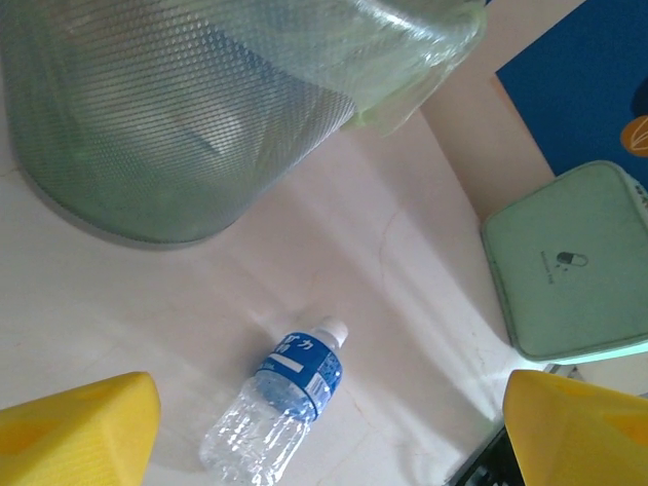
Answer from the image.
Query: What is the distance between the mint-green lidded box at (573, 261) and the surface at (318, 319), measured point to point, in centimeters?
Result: 39
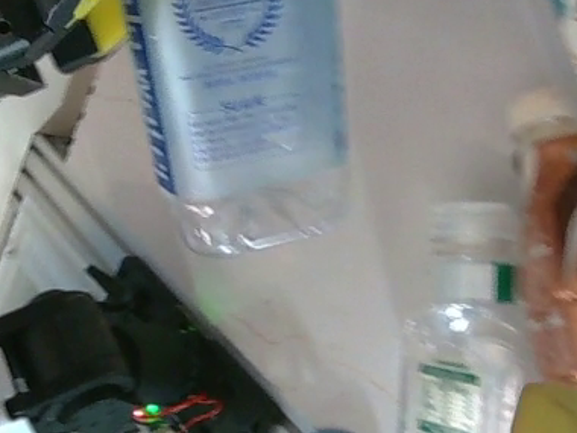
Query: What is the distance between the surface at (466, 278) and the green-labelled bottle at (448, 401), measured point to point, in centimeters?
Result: 6
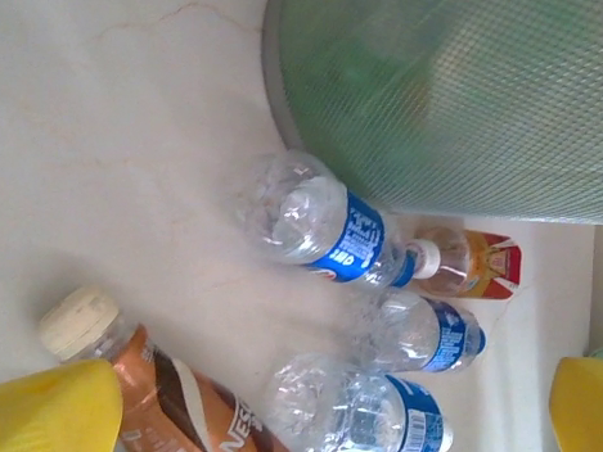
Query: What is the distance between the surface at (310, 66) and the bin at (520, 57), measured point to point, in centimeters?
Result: 13
